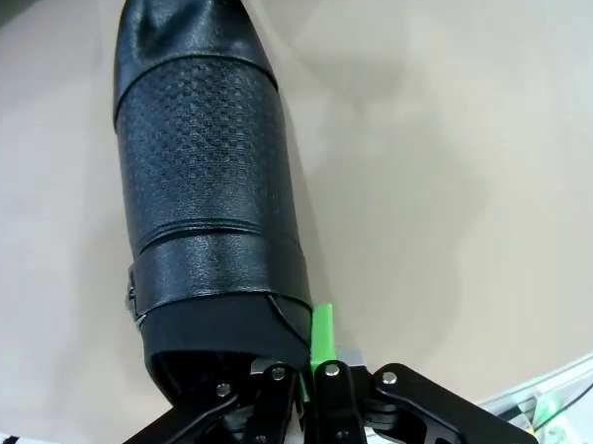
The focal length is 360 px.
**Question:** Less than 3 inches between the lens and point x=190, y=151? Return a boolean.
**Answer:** False

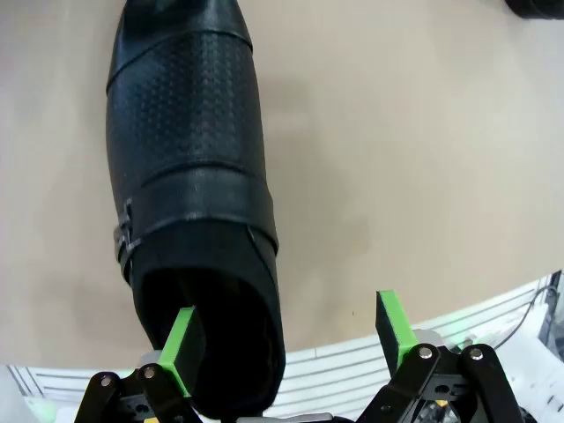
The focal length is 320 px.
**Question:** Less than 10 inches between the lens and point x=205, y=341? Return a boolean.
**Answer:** True

